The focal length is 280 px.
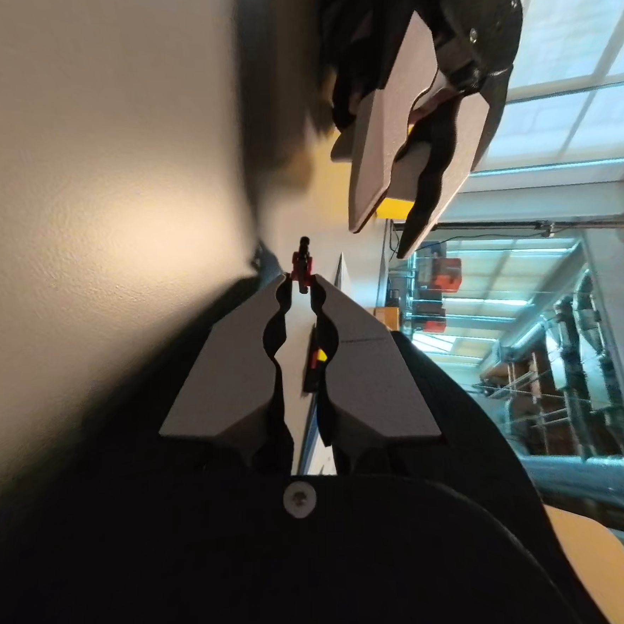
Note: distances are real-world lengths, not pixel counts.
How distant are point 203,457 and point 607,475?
15.143 ft

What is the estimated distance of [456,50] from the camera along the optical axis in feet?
0.490

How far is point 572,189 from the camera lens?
3024 mm

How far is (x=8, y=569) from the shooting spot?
0.180 ft

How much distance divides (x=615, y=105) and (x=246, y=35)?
152.14 inches

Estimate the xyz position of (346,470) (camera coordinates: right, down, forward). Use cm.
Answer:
(3.3, 15.1, 27.8)

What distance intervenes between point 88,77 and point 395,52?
131mm

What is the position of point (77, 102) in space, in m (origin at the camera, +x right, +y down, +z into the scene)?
(-0.051, -0.046, 0.059)

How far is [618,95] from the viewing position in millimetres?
2387

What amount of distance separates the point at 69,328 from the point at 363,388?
7.1 cm

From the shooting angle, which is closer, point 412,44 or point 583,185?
point 412,44

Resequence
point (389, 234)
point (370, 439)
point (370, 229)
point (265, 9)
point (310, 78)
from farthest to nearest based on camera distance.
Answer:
1. point (389, 234)
2. point (370, 229)
3. point (310, 78)
4. point (265, 9)
5. point (370, 439)

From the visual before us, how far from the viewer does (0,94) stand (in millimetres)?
47

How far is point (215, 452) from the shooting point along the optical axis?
0.063m

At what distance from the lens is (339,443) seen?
75 mm

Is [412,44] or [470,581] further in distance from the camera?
[412,44]

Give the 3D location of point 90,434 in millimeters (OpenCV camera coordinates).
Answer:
(-53, 29, 68)

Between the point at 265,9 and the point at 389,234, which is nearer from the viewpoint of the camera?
the point at 265,9

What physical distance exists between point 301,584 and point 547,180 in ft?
13.695

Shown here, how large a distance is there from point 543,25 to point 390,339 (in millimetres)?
3305

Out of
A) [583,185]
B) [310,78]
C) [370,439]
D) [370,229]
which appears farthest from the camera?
[583,185]

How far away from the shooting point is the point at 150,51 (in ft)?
0.242

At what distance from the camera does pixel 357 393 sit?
75 mm
